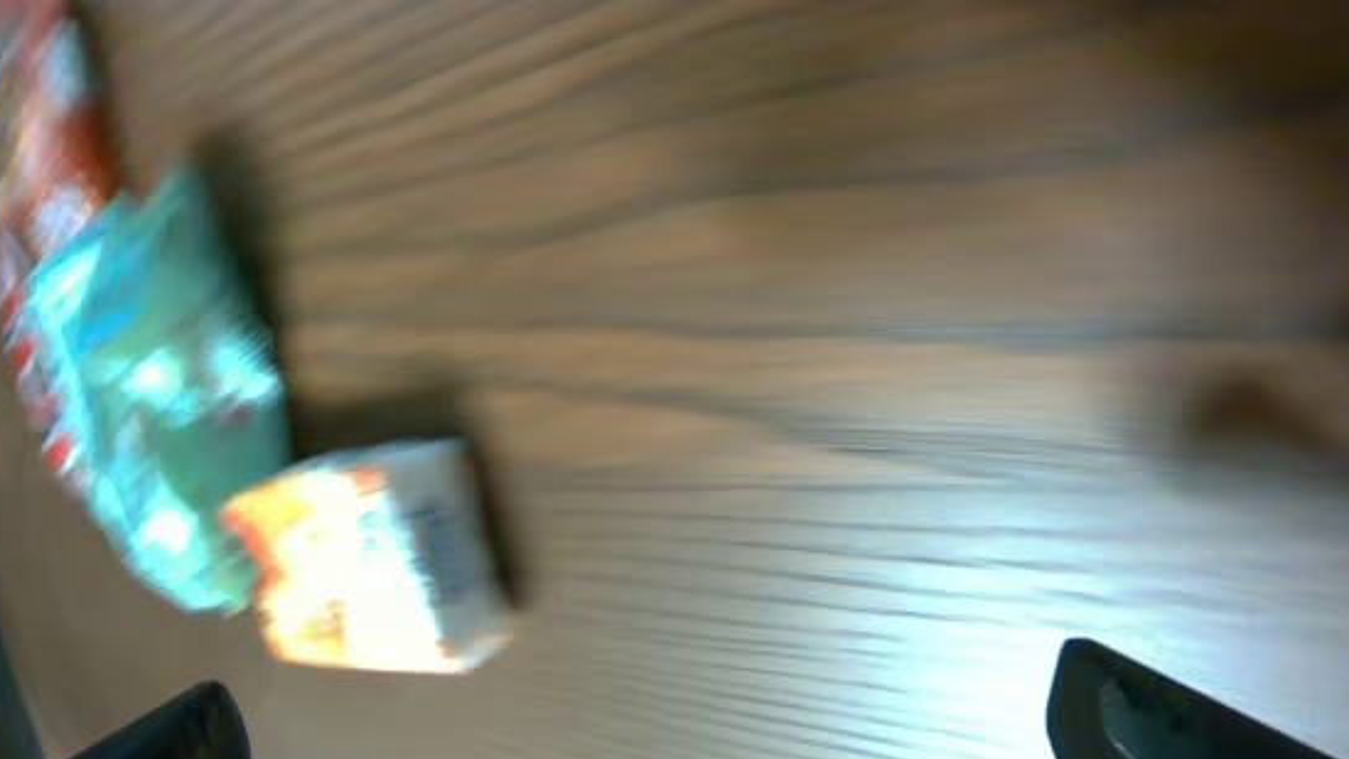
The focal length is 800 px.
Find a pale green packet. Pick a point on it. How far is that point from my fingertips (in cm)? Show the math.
Where the fingertips would meet: at (622, 731), depth ≈ 9.5 cm
Pale green packet: at (136, 305), depth ≈ 18.8 cm
Ahead = object depth - fingertip depth = 18.8 - 9.5 = 9.3 cm
Right of the fingertips ≈ -11.6 cm
Down from the fingertips ≈ -6.6 cm
Straight-line distance = sqrt(ahead^2 + right^2 + down^2) = sqrt(9.3^2 + (-11.6)^2 + (-6.6)^2) = 16.3 cm
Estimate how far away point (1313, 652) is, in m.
0.11
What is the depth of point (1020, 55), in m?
0.11
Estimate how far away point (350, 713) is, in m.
0.27
